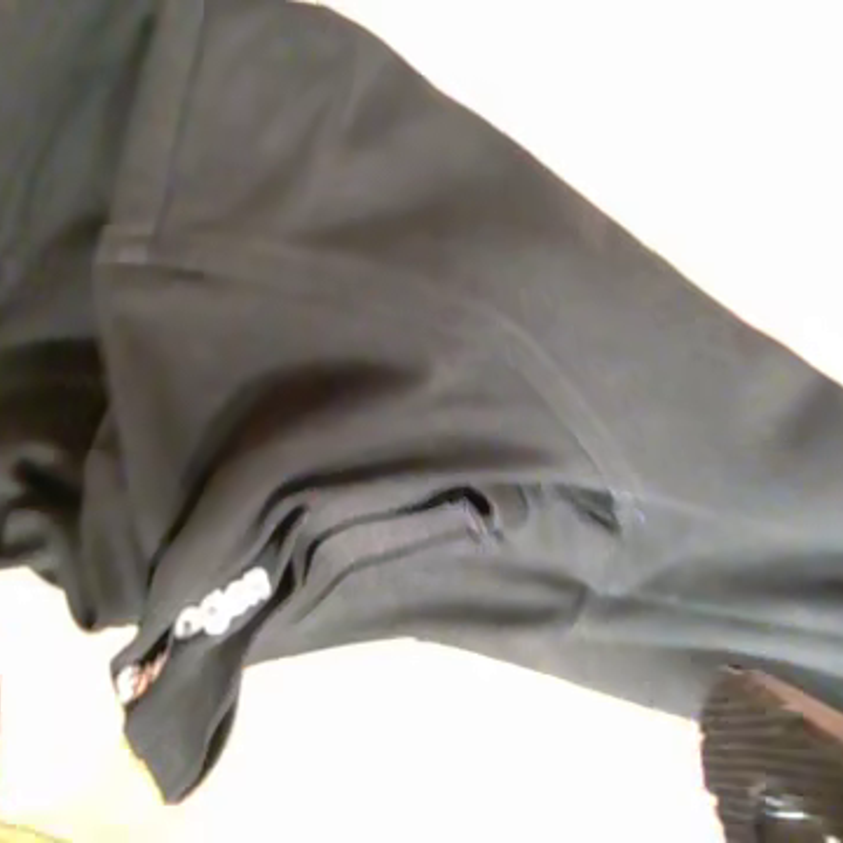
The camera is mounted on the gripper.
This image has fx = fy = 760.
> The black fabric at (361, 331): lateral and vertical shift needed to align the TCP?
2 millimeters to the right and 5 millimeters up.
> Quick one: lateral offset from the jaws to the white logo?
30 millimeters to the left.
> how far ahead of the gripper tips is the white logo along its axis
94 millimeters.
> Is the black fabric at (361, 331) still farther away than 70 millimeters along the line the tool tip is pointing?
Yes.
